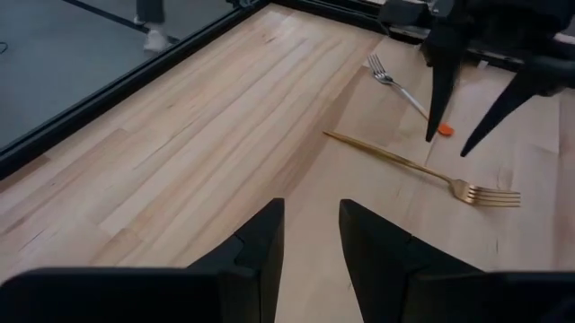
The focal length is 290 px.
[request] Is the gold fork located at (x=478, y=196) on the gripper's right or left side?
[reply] right
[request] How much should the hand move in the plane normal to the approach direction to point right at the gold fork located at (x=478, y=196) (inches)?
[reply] right: 7.6, down: 3.3
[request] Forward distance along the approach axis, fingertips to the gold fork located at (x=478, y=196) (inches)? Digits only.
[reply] 7.3
